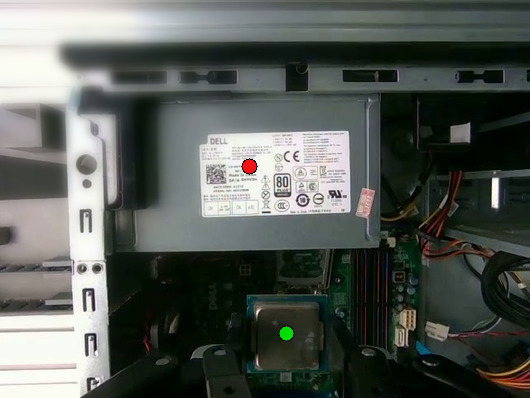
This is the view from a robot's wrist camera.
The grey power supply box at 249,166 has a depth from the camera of 0.169 metres.
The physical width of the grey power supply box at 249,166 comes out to 0.079 metres.
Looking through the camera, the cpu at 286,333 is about 0.151 metres away.
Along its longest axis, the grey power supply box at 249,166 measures 0.120 metres.
